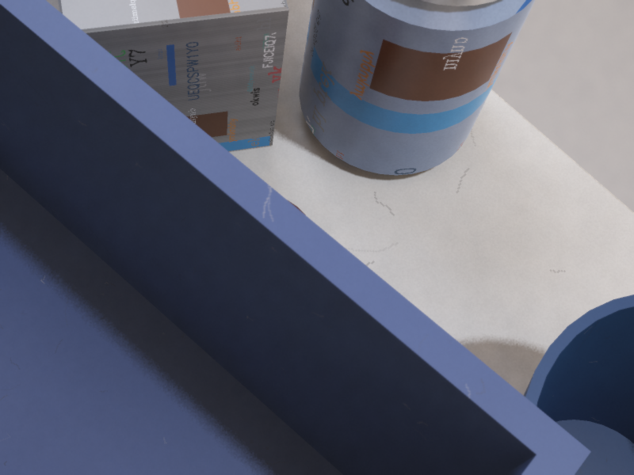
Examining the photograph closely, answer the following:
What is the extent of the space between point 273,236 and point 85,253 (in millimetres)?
135

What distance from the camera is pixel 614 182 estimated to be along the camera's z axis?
1163mm

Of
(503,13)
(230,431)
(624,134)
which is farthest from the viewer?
(624,134)

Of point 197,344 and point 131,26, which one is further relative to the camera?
point 197,344

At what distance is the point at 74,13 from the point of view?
0.818 feet

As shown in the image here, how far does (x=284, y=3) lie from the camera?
258 mm

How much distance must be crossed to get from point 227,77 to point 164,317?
7.8 cm

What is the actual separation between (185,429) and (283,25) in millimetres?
123

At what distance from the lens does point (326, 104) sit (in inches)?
11.88

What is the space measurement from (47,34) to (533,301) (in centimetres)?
18.7

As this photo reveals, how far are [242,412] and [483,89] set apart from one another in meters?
0.124

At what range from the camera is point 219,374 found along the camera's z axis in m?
0.287

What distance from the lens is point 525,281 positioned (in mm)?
315

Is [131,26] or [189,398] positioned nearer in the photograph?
[131,26]

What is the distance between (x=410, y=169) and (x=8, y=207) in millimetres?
135

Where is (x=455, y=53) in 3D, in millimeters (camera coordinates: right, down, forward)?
(38, -51, 257)

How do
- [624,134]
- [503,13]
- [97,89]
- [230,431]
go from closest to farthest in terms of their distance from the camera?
1. [97,89]
2. [503,13]
3. [230,431]
4. [624,134]

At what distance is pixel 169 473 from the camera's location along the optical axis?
273mm

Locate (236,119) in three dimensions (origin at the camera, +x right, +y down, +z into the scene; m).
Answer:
(-0.026, -0.039, 0.305)

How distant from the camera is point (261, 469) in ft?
0.908

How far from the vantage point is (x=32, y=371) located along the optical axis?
28.2 cm

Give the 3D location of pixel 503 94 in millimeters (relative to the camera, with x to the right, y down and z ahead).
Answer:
(242, -185, 1201)
